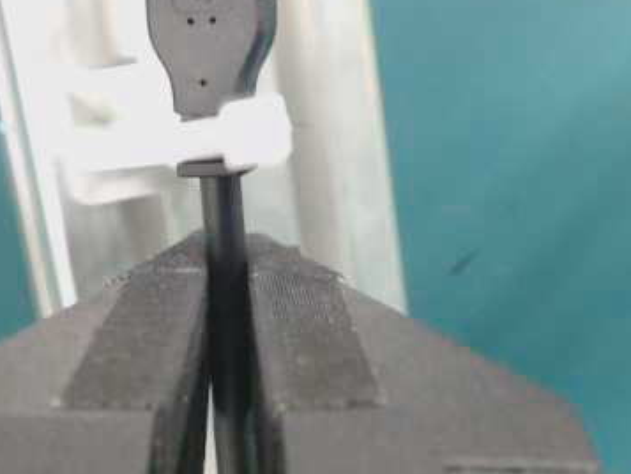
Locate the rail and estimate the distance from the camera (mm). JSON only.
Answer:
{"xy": [315, 46], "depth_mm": 196}

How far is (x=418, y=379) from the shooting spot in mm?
99

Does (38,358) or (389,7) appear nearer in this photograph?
(38,358)

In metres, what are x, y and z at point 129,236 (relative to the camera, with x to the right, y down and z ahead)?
(-0.029, 0.000, 0.181)

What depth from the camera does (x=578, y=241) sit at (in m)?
0.250

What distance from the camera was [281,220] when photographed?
0.199 m

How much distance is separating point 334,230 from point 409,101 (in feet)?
0.119

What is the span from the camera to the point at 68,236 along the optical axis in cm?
17.6

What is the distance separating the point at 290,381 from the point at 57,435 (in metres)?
0.022

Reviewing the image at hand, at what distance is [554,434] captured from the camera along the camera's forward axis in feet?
0.288

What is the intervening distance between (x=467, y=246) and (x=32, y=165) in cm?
9.4

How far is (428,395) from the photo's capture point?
3.74 inches

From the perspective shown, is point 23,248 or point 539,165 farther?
point 539,165

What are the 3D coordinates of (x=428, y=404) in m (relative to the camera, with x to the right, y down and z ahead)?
(0.009, 0.013, 0.093)

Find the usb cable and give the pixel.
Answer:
(230, 244)

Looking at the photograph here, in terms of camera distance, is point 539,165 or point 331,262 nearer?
point 331,262

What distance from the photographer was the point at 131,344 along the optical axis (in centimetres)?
10.8

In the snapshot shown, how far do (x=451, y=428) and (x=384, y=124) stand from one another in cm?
14.0

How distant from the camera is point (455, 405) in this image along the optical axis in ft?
0.305
